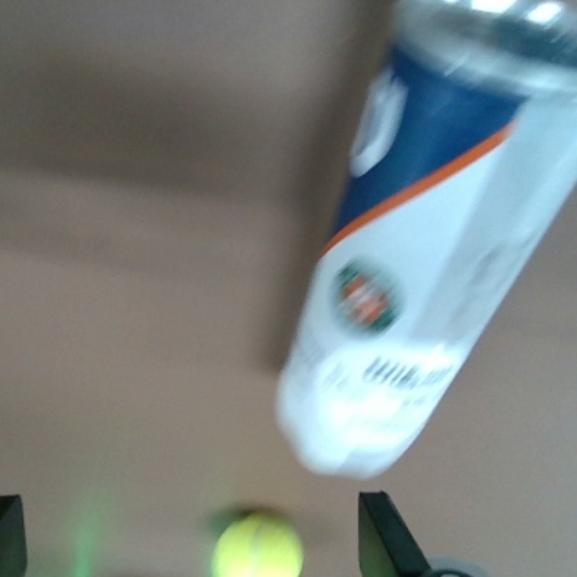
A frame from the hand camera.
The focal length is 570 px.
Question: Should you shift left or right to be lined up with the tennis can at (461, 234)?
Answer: right

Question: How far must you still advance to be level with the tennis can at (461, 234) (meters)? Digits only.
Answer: 0.025

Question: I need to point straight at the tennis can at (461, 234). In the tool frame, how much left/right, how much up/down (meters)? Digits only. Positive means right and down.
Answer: (0.085, -0.077)

